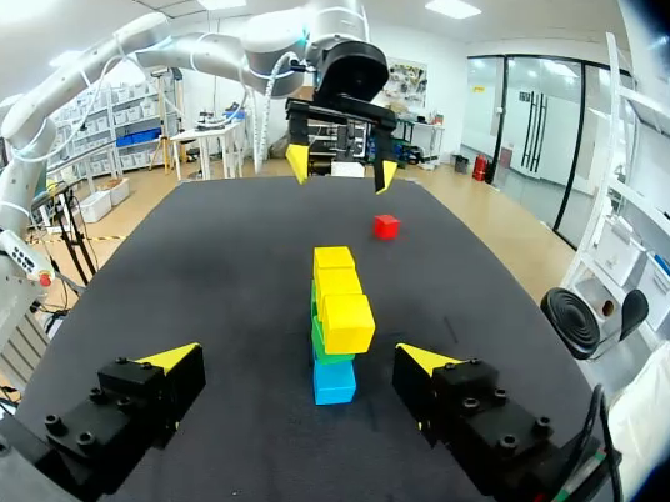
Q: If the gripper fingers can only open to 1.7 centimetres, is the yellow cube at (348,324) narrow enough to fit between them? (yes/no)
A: no
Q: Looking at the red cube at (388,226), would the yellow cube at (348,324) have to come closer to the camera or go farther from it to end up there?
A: farther
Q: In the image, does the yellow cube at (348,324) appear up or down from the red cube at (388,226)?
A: down
